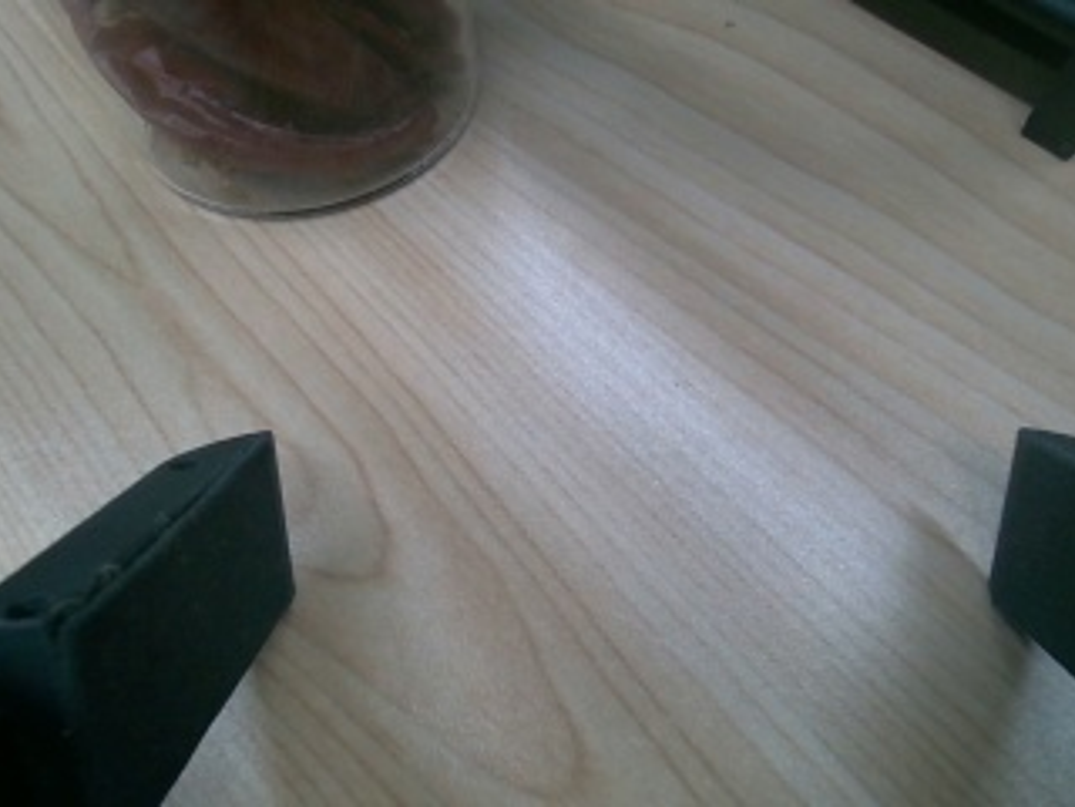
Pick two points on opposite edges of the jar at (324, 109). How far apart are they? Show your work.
Actual size ≈ 5.4 cm
Edges: (136, 109), (471, 109)
Size in the image = 471 − 136 = 335 px
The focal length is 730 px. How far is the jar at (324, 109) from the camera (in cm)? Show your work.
Depth = focal length × actual size ÷ size in the image = 730 × 5.4 ÷ 335 = 11.8 cm
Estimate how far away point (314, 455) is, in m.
0.104
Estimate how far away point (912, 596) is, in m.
0.096
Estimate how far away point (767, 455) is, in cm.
10.5
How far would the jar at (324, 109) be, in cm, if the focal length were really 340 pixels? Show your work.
Depth = focal length × actual size ÷ size in the image = 340 × 5.4 ÷ 335 = 5.5 cm
